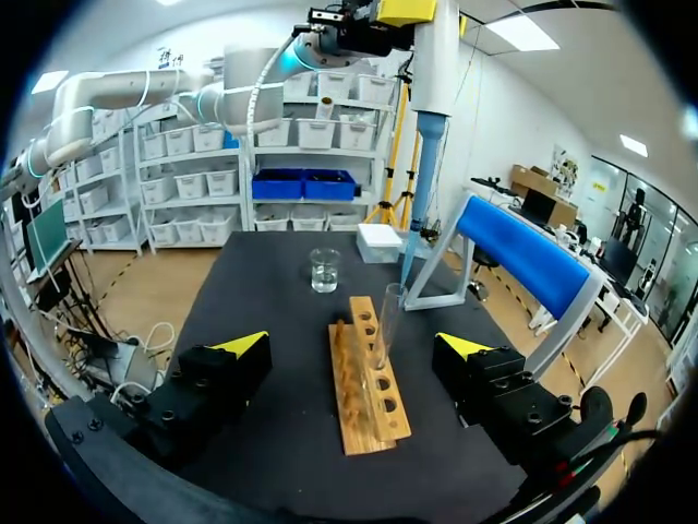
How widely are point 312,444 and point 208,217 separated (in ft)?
7.277

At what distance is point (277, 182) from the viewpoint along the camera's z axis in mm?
1664

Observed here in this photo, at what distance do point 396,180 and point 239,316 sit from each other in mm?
2305

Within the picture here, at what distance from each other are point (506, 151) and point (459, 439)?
11.276 ft

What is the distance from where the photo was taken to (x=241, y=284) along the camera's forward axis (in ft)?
1.644

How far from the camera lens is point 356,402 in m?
0.282

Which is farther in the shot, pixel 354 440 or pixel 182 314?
pixel 182 314

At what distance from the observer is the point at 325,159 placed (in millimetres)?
2222

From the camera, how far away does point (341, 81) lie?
142.5cm

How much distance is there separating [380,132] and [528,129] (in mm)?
2488

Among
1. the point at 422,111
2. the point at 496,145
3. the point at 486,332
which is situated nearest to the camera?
the point at 422,111

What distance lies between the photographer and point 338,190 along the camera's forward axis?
5.888ft

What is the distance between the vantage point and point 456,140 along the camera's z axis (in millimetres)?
2311

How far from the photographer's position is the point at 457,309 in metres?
0.500

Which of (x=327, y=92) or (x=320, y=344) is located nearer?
(x=320, y=344)

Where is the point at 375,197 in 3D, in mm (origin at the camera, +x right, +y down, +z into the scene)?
(197, -530, 2036)

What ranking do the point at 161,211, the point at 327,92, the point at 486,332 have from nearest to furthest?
the point at 486,332, the point at 327,92, the point at 161,211

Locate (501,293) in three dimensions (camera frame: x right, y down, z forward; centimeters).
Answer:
(143.3, 36.4, 189.4)

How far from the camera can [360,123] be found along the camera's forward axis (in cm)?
153.7

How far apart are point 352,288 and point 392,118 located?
5.264ft

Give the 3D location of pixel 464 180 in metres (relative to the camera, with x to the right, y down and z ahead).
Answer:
(1.407, -0.958, 2.599)

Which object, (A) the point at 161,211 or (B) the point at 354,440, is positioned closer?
(B) the point at 354,440

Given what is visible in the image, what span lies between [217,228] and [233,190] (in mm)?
365
